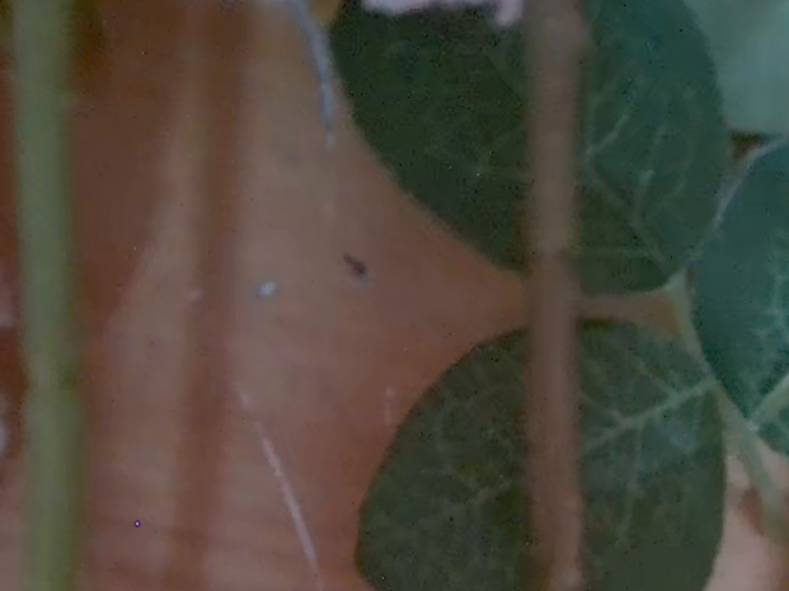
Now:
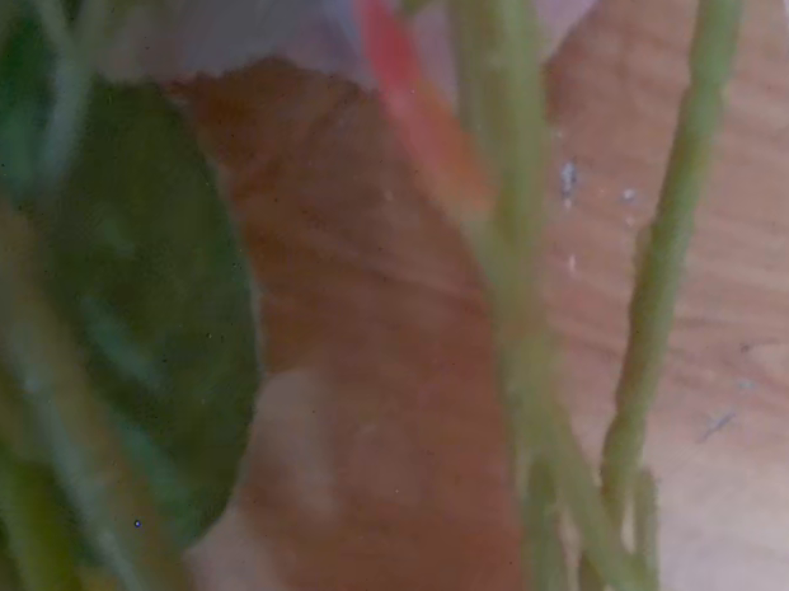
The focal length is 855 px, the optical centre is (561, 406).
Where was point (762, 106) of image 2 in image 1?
[263, 573]
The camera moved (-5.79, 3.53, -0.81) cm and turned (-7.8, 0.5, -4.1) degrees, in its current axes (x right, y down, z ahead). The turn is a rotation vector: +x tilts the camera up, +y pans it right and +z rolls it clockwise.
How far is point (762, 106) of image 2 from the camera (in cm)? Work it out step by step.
Same point in image 1: (263, 573)
Lens distortion: small, but non-square pixels can throw off triangulation
Estimated depth ≈ 10.2 cm
